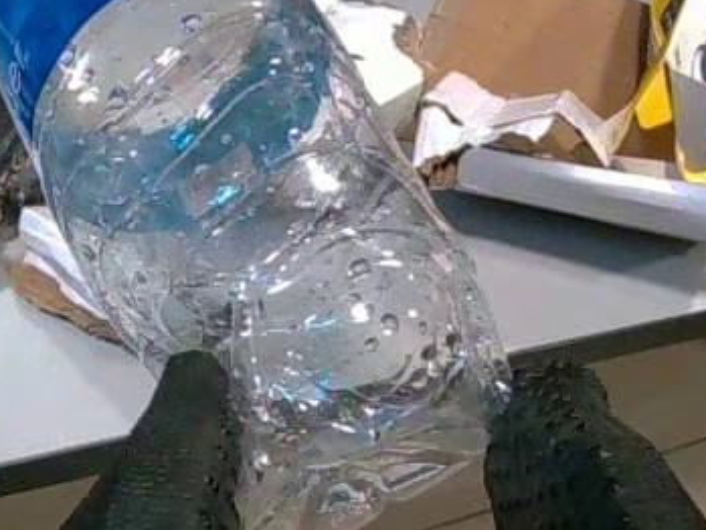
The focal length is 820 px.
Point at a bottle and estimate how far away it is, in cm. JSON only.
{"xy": [245, 219], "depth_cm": 10.5}
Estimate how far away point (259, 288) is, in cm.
10.2
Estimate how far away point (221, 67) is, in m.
0.109
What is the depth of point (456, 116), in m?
0.291
